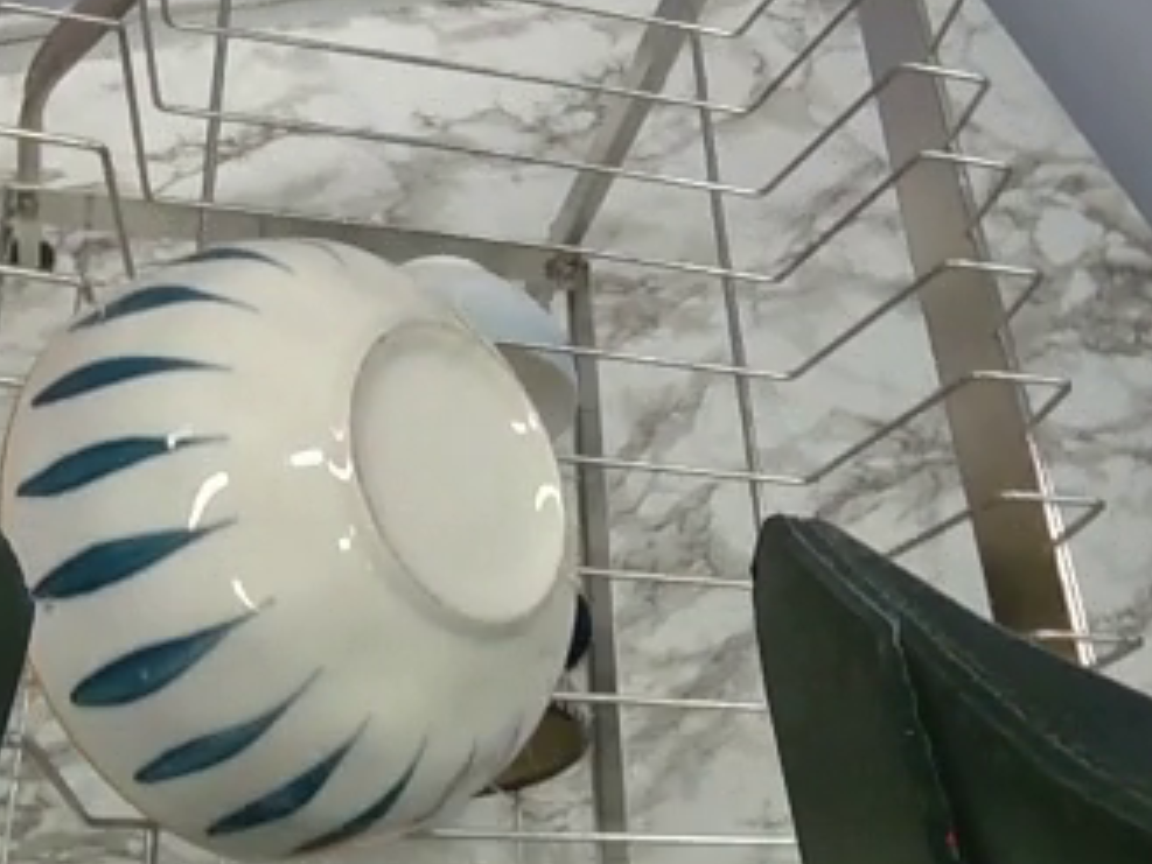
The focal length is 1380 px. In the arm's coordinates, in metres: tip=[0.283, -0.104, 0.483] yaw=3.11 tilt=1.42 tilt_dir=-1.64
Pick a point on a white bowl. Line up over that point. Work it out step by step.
White bowl: at (281, 494)
Going straight down, the gripper lands at: (297, 714)
Error right in the picture ≈ -0.006 m
Error up in the picture ≈ 0.028 m
Picture right, in the arm's axes = (cos(yaw), sin(yaw)) = (cos(3.11), sin(3.11)) = (-1.000, 0.032)
Picture up, in the arm's axes = (-sin(yaw), cos(yaw)) = (-0.032, -1.000)
Move = error right × picture right + error up × picture up = -0.006 × (-1.000, 0.032) + 0.028 × (-0.032, -1.000) = (0.005, -0.028) m
Goal = tip + move = (0.283, -0.104) + (0.005, -0.028) = (0.288, -0.132) m
Length of the move = √(0.005² + (-0.028)²) = 0.028 m
Lined up to begin with (within 0.02 m)? 0.028 ≥ 0.02, so no
